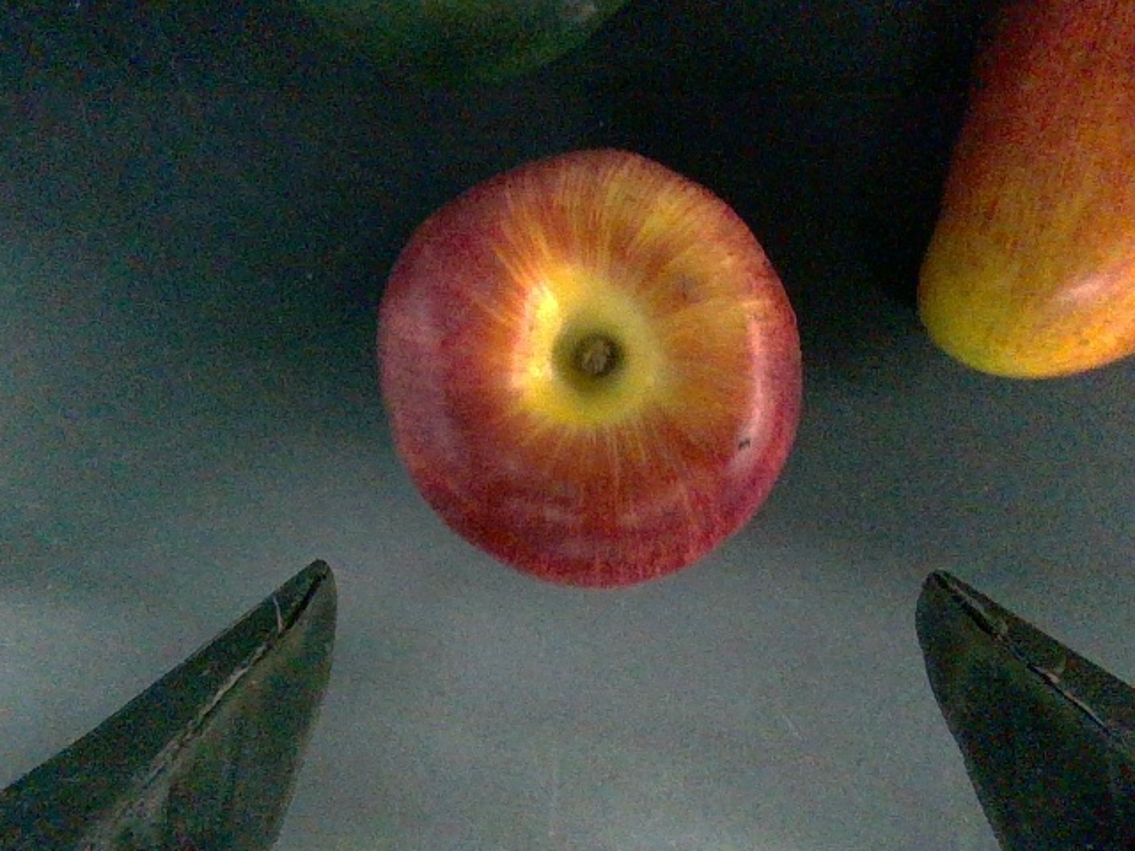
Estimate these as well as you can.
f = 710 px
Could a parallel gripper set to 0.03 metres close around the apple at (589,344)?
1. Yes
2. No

2. No

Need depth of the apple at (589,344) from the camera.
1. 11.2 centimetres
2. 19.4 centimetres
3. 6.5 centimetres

1. 11.2 centimetres

